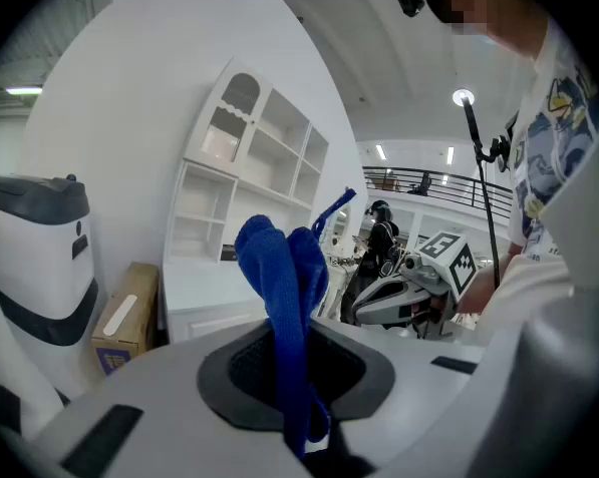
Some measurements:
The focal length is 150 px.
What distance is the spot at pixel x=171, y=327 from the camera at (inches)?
The spot at pixel x=171, y=327 sits about 13.8 in away.
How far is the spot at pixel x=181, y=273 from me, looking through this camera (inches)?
About 22.1 in.
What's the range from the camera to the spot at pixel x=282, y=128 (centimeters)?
About 106.7 cm from the camera.
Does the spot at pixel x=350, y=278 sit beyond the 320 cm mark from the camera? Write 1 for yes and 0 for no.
0
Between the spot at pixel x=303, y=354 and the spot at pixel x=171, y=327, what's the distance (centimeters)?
My estimate is 54.3 cm.
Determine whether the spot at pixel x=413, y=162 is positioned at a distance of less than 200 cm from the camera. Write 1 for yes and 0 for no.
0
